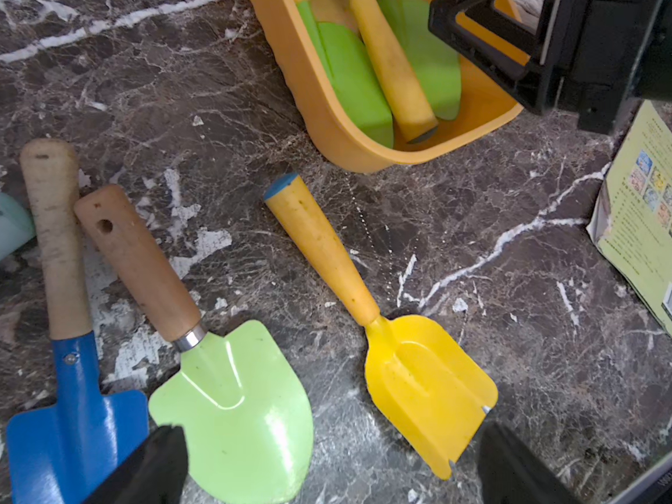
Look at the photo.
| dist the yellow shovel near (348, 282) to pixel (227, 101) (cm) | 13.4 |
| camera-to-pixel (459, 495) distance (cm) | 28.7 |
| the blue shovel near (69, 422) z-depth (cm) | 19.5 |
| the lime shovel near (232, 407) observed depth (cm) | 23.0 |
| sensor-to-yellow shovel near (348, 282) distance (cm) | 24.8 |
